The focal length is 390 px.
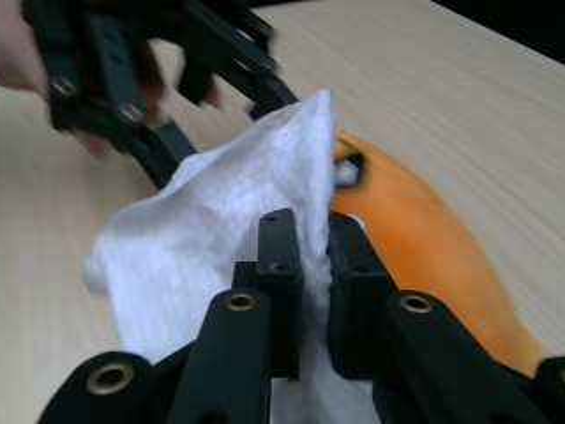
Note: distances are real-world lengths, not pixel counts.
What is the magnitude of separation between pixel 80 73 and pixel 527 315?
252 millimetres

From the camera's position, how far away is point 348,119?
338mm

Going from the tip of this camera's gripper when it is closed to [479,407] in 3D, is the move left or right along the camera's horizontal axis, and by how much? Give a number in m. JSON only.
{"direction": "right", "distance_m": 0.020}

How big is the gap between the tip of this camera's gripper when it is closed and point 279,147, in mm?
30

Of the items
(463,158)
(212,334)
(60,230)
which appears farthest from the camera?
(463,158)

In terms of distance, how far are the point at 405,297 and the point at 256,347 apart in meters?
0.031

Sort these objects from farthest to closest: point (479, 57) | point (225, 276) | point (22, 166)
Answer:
point (479, 57), point (22, 166), point (225, 276)

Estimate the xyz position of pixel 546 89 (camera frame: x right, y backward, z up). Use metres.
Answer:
(0.267, -0.398, 0.124)

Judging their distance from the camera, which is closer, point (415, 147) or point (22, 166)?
point (22, 166)

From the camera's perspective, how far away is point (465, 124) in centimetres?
34.5

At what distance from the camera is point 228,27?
172 millimetres

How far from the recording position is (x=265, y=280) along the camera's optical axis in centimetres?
7.2

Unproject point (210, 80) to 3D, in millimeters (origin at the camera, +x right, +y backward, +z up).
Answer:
(-38, -202, 70)

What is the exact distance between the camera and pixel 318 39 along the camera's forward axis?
1.470 feet

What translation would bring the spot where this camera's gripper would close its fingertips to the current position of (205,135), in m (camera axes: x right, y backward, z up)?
(-0.067, -0.200, 0.069)

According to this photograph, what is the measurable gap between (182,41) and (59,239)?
144mm

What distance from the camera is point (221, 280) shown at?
0.318 ft

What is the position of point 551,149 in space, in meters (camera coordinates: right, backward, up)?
(0.224, -0.327, 0.052)

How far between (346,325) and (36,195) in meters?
0.258

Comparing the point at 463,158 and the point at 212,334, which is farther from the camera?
the point at 463,158

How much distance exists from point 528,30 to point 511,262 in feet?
4.771

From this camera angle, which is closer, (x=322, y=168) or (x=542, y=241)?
(x=322, y=168)

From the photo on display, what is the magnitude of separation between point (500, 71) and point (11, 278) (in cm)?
47.9

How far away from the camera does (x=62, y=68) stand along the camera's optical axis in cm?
14.1

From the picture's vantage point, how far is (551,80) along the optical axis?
0.411 meters

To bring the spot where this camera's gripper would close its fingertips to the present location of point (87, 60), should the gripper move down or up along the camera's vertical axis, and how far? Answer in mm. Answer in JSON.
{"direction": "up", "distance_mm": 67}

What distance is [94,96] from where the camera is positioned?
14.6cm
